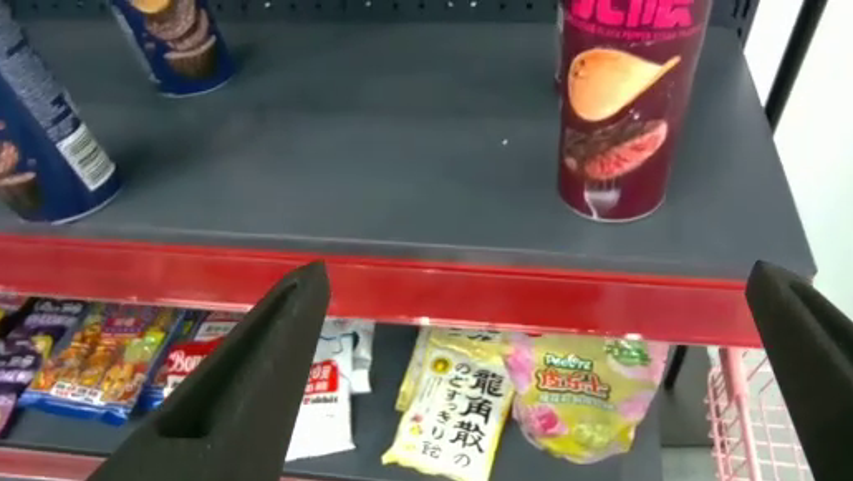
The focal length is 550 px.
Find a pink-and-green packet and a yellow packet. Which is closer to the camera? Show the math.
Pink-and-green packet: pixel (582, 390), depth ≈ 57.9 cm
Yellow packet: pixel (461, 407), depth ≈ 68.5 cm
Compare the depths: 57.9 < 68.5
Closer to the camera: pink-and-green packet
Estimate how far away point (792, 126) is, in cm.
188.5
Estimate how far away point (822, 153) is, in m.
1.816
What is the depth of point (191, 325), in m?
0.804
